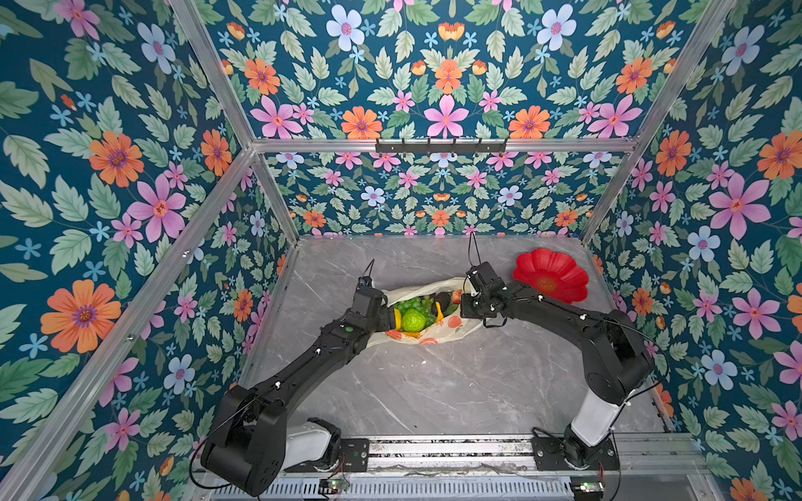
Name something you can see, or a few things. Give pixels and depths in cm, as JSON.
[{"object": "black hook rail", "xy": [429, 148], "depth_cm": 94.4}]
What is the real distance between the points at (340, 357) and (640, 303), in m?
0.936
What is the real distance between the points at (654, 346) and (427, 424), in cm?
71.3
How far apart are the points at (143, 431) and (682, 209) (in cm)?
135.7
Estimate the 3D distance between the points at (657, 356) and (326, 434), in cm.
93.2
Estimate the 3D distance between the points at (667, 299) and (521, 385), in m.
0.479
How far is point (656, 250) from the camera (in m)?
0.908
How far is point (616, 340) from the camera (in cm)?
53.6
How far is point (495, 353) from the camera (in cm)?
93.2
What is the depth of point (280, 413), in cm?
42.5
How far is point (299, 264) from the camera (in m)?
1.166
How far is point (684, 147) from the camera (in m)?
0.803
